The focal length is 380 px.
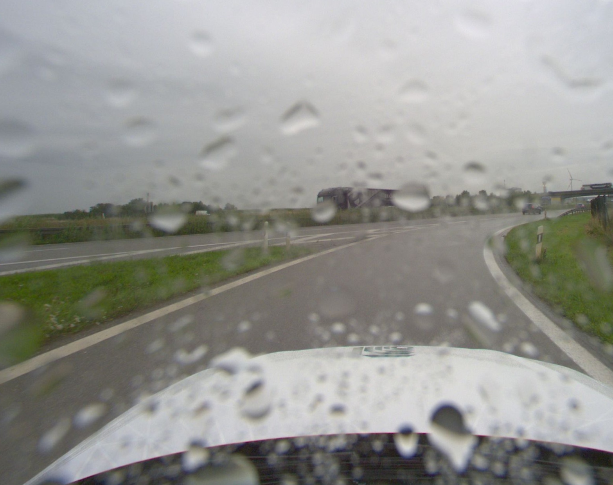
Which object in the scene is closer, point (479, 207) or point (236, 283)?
point (236, 283)

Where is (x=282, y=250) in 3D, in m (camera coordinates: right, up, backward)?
(-0.63, -0.22, -12.13)

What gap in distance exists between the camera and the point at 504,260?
31.2ft

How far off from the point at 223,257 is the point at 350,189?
120 ft

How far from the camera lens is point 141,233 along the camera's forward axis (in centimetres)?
2280

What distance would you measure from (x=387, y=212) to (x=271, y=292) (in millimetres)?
33127

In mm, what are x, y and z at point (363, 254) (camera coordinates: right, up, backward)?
(1826, -353, -11760)

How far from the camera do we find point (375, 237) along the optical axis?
57.6 ft

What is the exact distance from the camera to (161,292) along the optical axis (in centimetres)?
688

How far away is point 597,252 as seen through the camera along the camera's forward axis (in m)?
10.1

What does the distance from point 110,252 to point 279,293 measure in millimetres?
10142

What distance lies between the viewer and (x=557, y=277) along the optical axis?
23.1 ft

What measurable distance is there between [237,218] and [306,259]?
17525 millimetres

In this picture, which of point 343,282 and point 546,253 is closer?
point 343,282

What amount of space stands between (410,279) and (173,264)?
605cm

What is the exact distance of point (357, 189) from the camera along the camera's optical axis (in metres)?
46.8

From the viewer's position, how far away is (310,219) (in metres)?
31.0

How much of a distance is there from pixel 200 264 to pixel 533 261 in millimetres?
8525

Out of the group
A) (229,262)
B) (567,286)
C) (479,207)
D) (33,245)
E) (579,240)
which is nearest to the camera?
(567,286)

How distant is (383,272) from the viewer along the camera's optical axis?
851cm

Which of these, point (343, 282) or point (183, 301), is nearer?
point (183, 301)

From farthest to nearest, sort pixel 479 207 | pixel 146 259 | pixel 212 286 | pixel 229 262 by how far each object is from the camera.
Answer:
1. pixel 479 207
2. pixel 146 259
3. pixel 229 262
4. pixel 212 286

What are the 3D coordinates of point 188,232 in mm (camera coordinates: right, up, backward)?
(-6809, 723, -24651)
